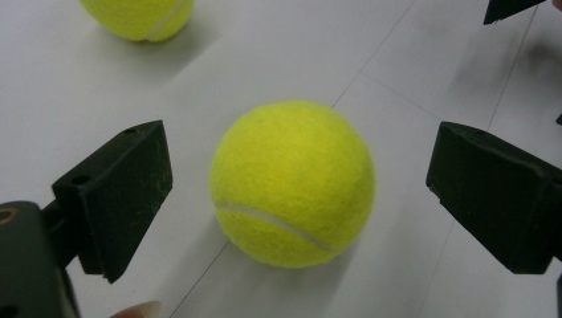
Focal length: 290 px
**How far does the spot at pixel (119, 272) lie from the point of view of this shot? Reply in plain English.**
It's about 6.9 centimetres away.

**Work out which of the spot at pixel (373, 52) and the spot at pixel (521, 32) is closer to the camera. Reply in plain English.**
That would be the spot at pixel (373, 52).

**By how much does the camera's distance to the spot at pixel (130, 98) exceed its distance to the spot at pixel (125, 284)? Reply in plain English.**
4.3 centimetres behind.

